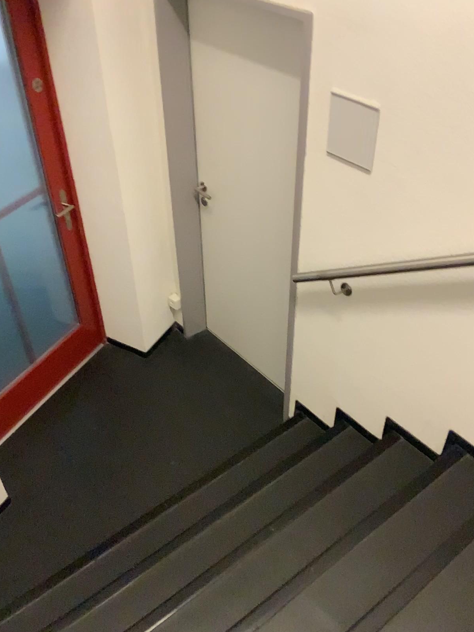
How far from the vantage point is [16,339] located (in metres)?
3.24

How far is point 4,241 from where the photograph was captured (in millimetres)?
3005

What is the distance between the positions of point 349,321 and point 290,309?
1.16 ft

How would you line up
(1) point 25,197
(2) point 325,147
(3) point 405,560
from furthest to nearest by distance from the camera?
1. (1) point 25,197
2. (2) point 325,147
3. (3) point 405,560

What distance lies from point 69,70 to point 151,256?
1.08 meters

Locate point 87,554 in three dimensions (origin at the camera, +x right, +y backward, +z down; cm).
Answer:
(-65, -267, 103)

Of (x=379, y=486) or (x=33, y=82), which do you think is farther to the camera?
(x=33, y=82)

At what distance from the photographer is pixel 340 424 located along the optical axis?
115 inches

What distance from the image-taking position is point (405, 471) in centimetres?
247

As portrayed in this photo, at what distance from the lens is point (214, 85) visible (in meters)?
2.89

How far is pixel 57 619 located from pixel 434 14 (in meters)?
2.36

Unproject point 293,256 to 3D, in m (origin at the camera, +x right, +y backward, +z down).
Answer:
(0.25, -2.75, -0.26)

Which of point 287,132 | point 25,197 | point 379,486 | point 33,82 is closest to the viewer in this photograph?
point 379,486

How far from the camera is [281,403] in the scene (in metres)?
3.24

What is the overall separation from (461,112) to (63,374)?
8.68 ft

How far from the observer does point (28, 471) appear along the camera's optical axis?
3.14 metres

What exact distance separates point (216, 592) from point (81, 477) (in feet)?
4.01

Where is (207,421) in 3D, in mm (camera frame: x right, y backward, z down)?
(-158, -3382, 574)

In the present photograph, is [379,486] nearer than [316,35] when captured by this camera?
No

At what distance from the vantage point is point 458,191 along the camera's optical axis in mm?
1904

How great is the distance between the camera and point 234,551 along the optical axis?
2.28 m

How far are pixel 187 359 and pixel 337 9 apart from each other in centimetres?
226

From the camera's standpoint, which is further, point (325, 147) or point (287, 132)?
point (287, 132)
